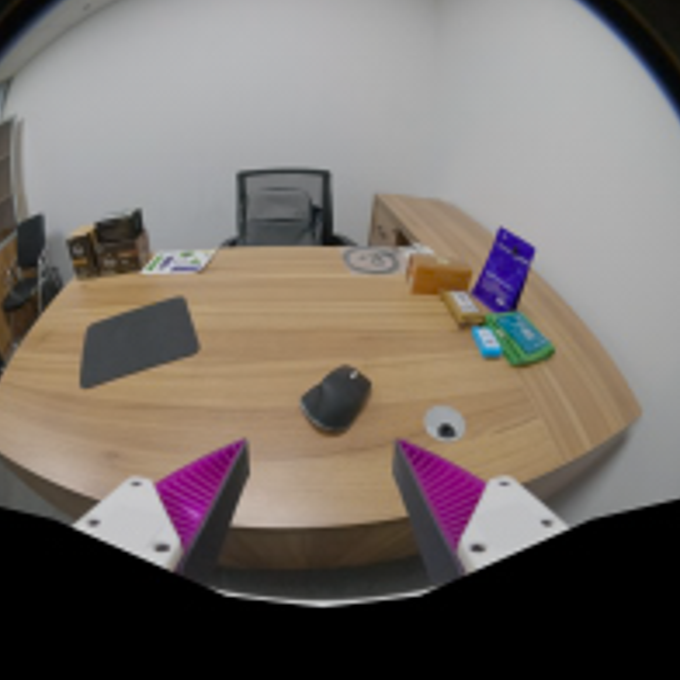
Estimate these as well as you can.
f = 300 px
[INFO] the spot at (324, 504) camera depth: 33.0 cm
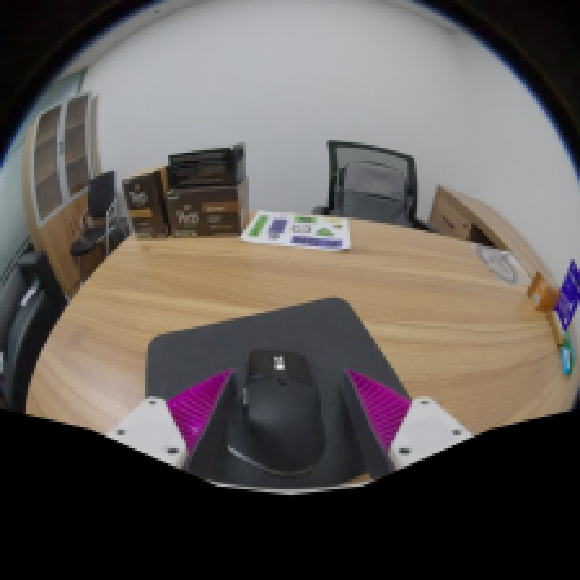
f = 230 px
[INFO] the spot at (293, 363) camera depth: 18.7 cm
